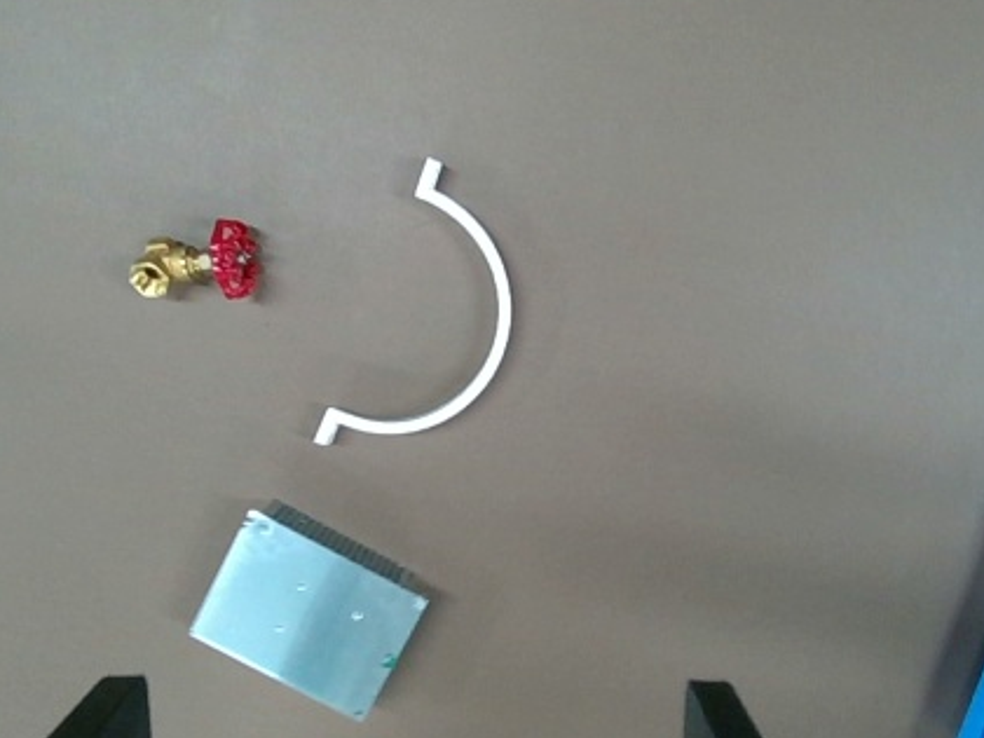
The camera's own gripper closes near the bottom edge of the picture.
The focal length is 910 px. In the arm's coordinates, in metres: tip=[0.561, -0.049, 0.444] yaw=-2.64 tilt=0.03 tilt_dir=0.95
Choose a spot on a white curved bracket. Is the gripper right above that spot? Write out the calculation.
White curved bracket: pixel (338, 418)
Where the gripper would land: (477, 412)
Gap right in the picture ≈ -0.091 m
Gap up in the picture ≈ 0.001 m
Picture right, in the arm's axes = (cos(yaw), sin(yaw)) = (cos(-2.64), sin(-2.64)) = (-0.877, -0.481)
Picture up, in the arm's axes = (-sin(yaw), cos(yaw)) = (0.481, -0.877)
Move = gap right × picture right + gap up × picture up = -0.091 × (-0.877, -0.481) + 0.001 × (0.481, -0.877) = (0.080, 0.043) m
Target = tip + move = (0.561, -0.049) + (0.080, 0.043) = (0.641, -0.006) m
Distance to move = √(0.080² + 0.043²) = 0.091 m
Lined up (within 0.02 m)? 0.091 ≥ 0.02, so no
